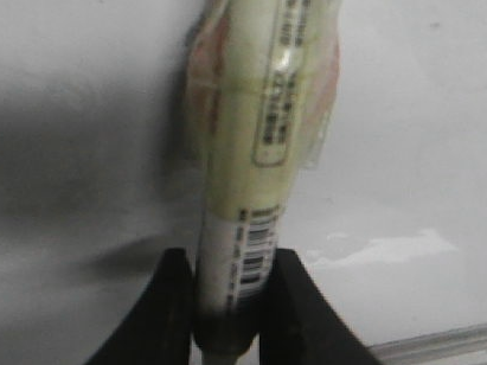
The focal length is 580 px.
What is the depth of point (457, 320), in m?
0.168
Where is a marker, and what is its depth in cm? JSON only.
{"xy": [261, 74], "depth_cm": 8.6}
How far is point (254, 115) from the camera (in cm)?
8.9
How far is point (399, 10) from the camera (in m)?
0.116
